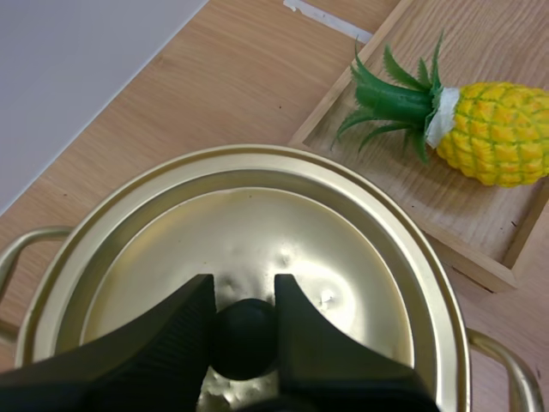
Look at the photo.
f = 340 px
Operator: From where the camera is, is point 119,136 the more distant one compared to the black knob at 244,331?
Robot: Yes
